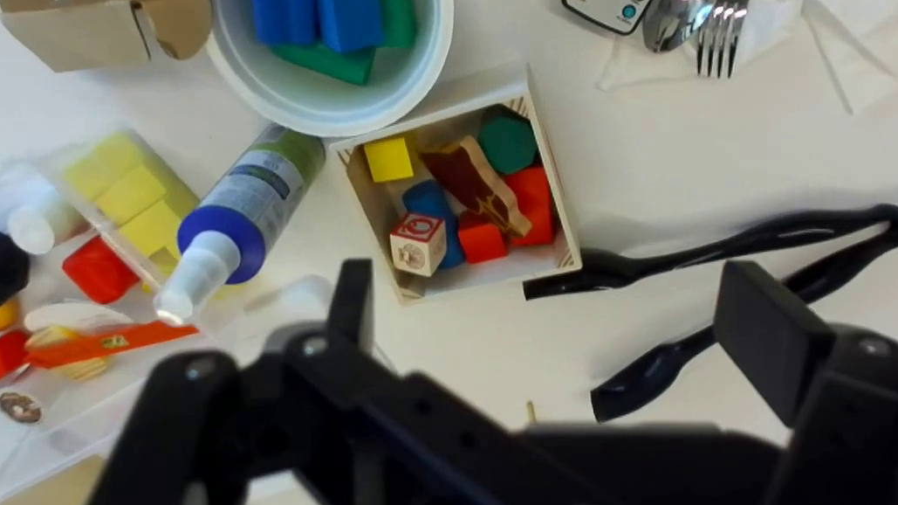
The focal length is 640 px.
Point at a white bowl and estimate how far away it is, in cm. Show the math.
Location: (323, 107)
Edges: (215, 15), (453, 15)
Size in the image = 453 - 215 = 238 px
True size ~ 14.2 cm
Distance from the camera = focal length * true size / size in the image = 640 * 14.2 / 238 = 38.2 cm
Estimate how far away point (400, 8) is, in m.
0.36
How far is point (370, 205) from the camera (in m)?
0.43
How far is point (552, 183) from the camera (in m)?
0.41
